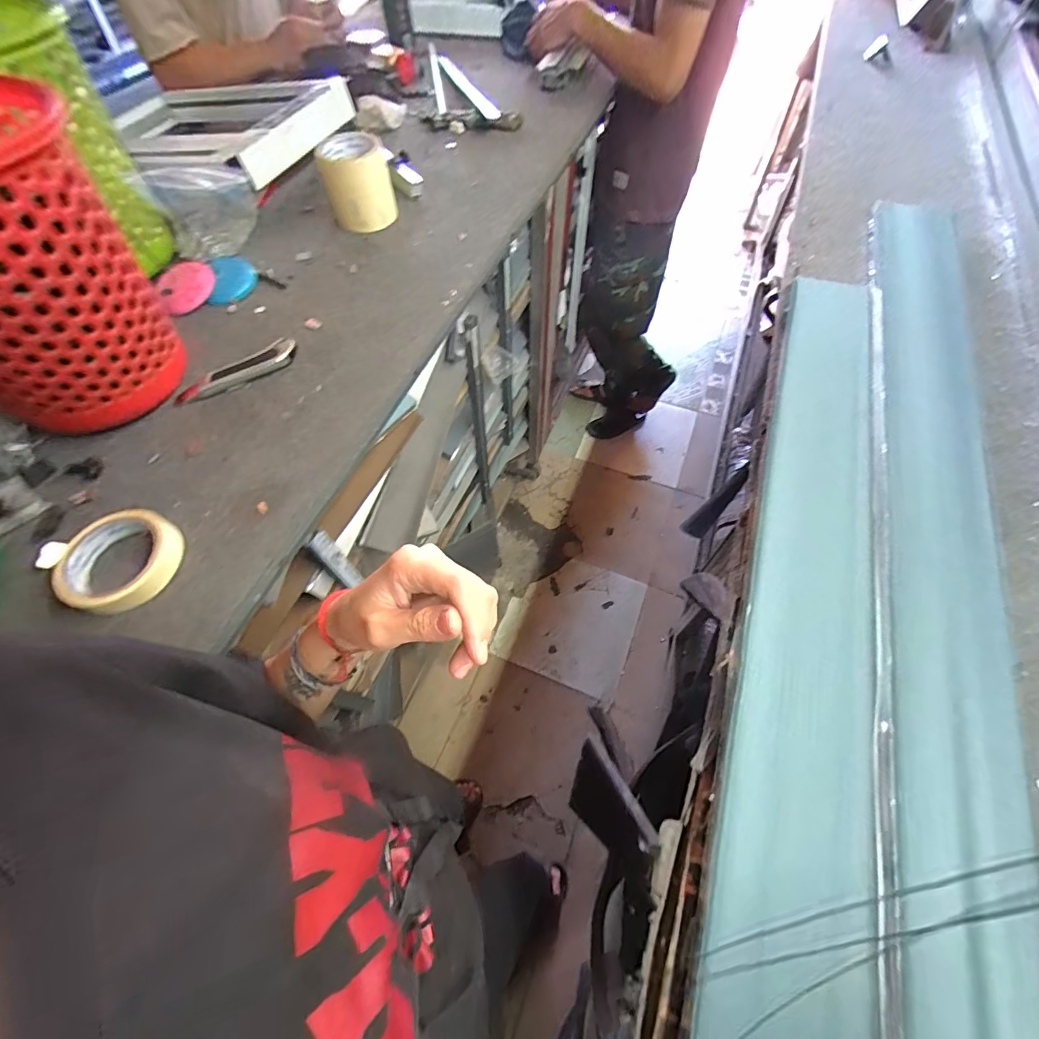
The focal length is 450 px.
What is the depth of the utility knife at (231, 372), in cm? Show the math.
Opposite edges: (176, 404), (298, 346)
Physical size across the view ≈ 16.5 cm
Apparent size = √((298 - 176)² + (404 - 346)²) = 135 px
Distance from the camera = focal length × physical size / apparent size = 450 × 16.5 / 135 = 55.0 cm
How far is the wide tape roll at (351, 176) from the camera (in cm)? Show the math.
Opposite edges: (341, 132), (373, 233)
Physical size across the view ≈ 16.3 cm
Apparent size = √((373 - 341)² + (233 - 132)²) = 106 px
Distance from the camera = focal length × physical size / apparent size = 450 × 16.3 / 106 = 69.2 cm
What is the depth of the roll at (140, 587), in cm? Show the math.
Opposite edges: (54, 566), (181, 566)
Physical size across the view ≈ 12.0 cm
Apparent size = 181 - 54 = 127 px
Distance from the camera = focal length × physical size / apparent size = 450 × 12.0 / 127 = 42.5 cm
